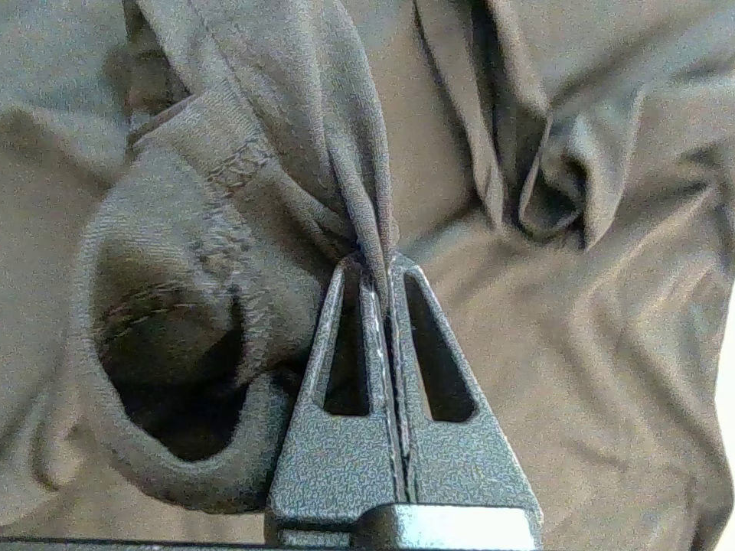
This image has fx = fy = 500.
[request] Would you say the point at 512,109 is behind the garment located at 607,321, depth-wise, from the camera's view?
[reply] no
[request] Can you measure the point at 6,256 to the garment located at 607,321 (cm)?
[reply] 27.4 cm
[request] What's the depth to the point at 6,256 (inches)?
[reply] 5.6 in
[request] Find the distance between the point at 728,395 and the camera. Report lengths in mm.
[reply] 346 mm
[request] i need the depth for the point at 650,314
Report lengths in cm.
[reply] 29.0 cm
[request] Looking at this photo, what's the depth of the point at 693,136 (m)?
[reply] 0.249 m
